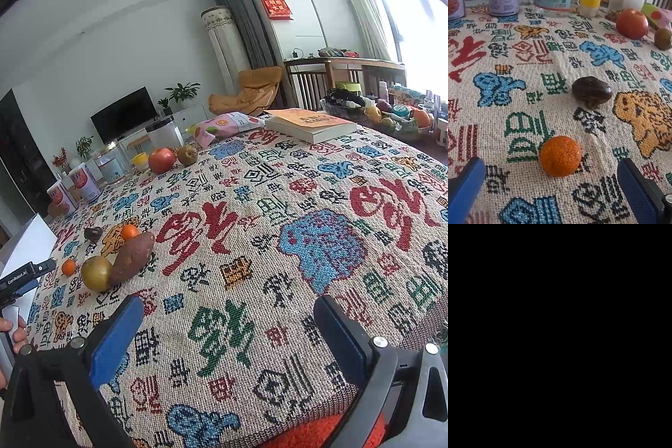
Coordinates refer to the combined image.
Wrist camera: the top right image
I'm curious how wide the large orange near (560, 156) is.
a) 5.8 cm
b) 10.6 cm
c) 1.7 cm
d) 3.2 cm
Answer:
d) 3.2 cm
